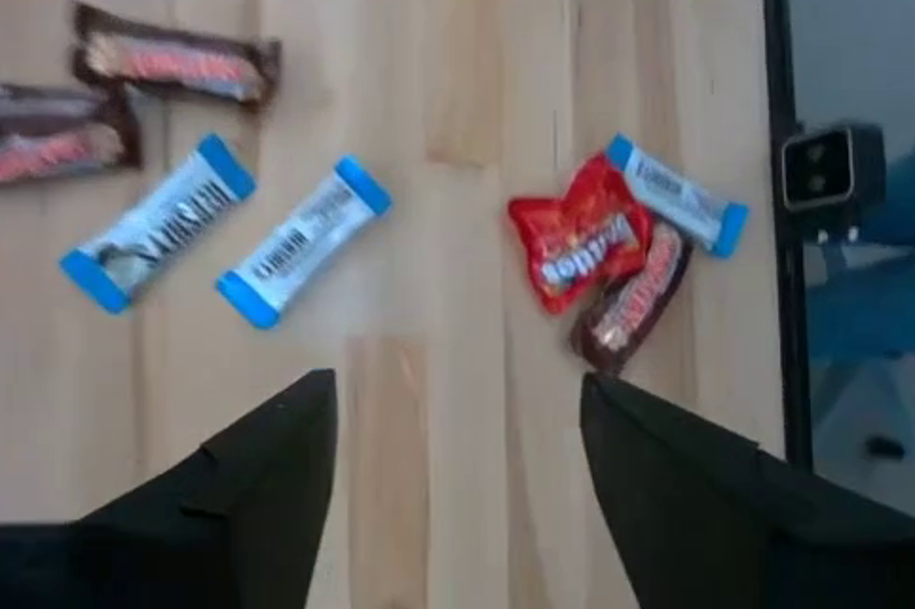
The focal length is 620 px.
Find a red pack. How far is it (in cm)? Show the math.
Location: (583, 230)
Opposite edges: (527, 260), (639, 203)
Size in pixels = √((639 − 527)² + (260 − 203)²) = 126 px
Real size ≈ 7.2 cm
Distance from the camera = focal length × real size / size in pixels = 620 × 7.2 / 126 = 35.4 cm
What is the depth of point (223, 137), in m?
0.310
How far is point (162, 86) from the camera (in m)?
0.291
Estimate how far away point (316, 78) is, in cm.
32.3
